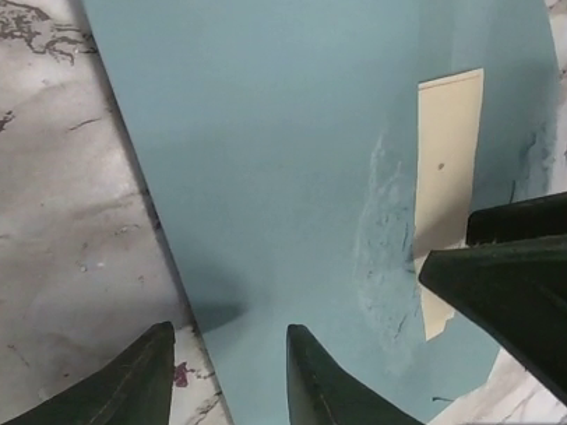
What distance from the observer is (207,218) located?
144 millimetres

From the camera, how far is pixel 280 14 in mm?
138

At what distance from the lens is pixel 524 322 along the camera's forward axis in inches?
6.46

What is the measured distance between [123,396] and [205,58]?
78 millimetres

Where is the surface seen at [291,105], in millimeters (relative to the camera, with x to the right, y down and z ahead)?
(2, -28, 149)

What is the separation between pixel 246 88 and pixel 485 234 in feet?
0.40

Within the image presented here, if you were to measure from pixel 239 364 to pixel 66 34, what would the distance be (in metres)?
0.11

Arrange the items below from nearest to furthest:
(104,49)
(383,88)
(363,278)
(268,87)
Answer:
1. (104,49)
2. (268,87)
3. (383,88)
4. (363,278)

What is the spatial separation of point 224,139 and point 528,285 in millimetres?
96

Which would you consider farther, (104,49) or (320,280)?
(320,280)

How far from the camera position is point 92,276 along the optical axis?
13.0 centimetres

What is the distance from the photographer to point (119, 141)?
124 millimetres

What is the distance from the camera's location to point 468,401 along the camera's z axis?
11.17 inches

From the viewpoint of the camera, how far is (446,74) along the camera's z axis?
0.595 ft

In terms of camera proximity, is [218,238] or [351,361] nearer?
[218,238]

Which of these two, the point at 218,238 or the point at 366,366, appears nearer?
the point at 218,238

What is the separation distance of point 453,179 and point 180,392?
0.397 ft

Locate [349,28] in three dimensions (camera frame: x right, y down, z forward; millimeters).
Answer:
(17, -49, 152)

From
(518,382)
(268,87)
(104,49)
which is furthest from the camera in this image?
(518,382)

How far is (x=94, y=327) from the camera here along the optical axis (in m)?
0.14

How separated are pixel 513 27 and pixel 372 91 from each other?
6.6 centimetres

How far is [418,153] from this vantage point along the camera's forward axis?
18.6cm

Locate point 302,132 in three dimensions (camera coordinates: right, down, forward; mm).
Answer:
(5, -22, 154)
